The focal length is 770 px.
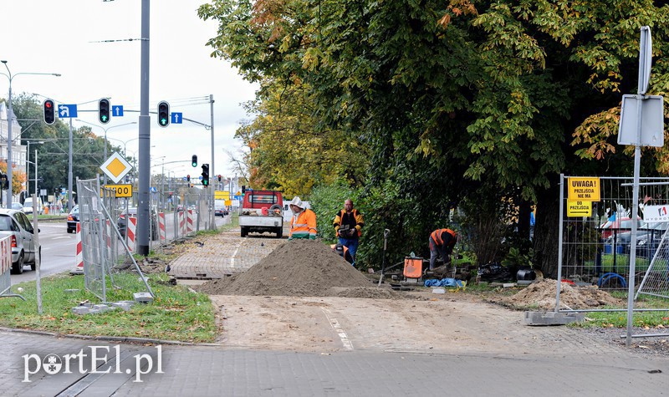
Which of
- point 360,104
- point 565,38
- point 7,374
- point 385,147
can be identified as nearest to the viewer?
point 7,374

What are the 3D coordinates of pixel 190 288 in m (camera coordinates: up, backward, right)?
(-1.79, -15.32, -2.86)

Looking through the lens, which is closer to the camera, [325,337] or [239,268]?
[325,337]

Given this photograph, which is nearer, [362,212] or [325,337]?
[325,337]

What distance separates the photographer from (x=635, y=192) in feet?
32.2

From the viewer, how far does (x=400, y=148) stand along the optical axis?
68.1 ft

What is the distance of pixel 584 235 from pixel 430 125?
4585mm

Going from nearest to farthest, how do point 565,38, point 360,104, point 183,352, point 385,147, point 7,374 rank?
point 7,374 < point 183,352 < point 565,38 < point 360,104 < point 385,147

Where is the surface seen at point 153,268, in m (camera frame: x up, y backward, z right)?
(-1.85, -20.31, -4.76)

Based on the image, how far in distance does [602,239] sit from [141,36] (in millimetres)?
16463

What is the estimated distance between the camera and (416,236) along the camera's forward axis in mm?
21547

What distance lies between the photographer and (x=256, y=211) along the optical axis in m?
41.9

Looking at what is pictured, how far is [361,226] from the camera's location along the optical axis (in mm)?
21031

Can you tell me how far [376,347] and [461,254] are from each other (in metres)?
12.7

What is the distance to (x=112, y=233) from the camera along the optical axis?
1719 cm

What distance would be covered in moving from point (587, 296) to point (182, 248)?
1968 cm

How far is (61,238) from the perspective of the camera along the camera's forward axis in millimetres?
37656

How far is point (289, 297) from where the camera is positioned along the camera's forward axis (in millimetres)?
14703

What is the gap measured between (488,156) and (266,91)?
9.14m

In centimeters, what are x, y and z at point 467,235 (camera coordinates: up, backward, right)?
(-100, -2094, 361)

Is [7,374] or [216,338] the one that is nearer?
[7,374]

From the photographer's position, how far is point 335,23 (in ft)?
49.9

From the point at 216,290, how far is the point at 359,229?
5605 millimetres
